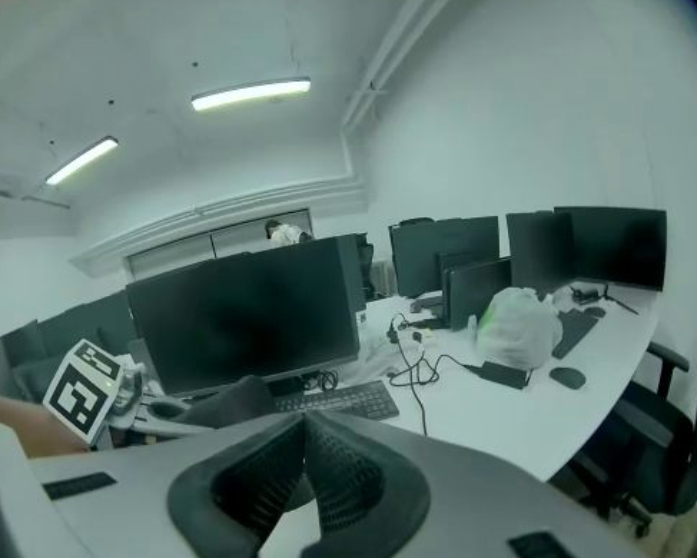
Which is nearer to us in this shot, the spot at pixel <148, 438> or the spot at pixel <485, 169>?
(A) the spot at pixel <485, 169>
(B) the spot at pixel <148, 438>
B
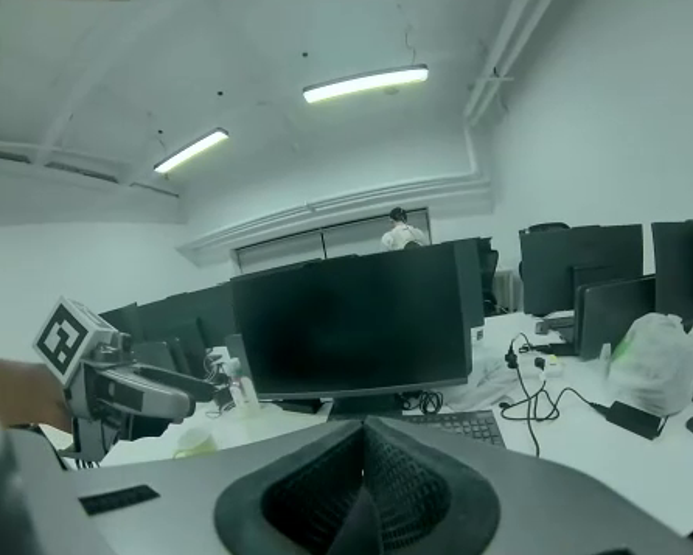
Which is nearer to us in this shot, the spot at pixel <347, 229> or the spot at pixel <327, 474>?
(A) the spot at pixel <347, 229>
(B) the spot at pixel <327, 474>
B
